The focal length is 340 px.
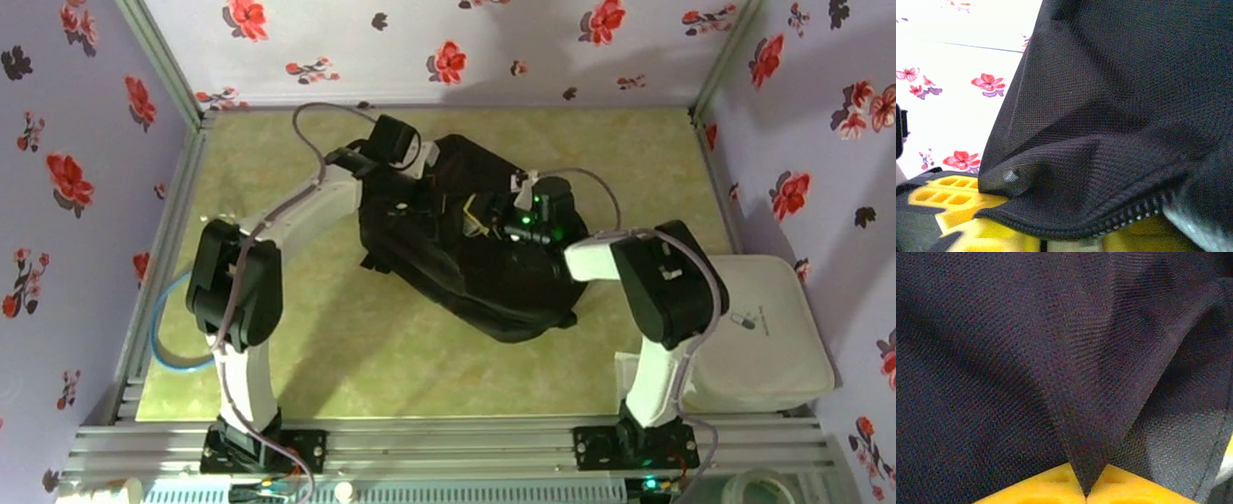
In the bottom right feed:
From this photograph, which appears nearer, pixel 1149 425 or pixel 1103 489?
pixel 1103 489

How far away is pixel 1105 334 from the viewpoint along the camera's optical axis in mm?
95

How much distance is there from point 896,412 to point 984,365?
27 mm

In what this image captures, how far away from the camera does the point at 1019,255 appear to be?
0.086m

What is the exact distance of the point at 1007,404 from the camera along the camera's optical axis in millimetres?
88

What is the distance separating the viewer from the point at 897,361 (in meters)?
0.093

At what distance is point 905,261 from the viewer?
8.8cm

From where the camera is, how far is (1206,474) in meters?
0.097

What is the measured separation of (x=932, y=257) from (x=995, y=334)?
0.028 meters

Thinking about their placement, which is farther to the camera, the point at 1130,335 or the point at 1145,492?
the point at 1130,335

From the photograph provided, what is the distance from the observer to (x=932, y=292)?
8.6 centimetres

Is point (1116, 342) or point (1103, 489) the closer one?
point (1103, 489)

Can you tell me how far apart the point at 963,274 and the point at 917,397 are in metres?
0.035

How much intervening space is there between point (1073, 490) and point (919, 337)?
0.056m

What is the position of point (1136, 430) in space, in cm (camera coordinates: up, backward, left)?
(-1.6, -10.1, -2.2)

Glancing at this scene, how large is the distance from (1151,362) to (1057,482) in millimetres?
43

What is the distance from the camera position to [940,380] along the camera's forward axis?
0.091 metres

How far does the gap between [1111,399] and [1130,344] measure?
20mm

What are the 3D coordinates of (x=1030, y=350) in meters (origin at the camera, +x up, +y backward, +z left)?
(0.007, -0.081, 0.008)

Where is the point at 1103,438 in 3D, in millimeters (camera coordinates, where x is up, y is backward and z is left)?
(-15, -84, -10)

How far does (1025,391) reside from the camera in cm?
8.4
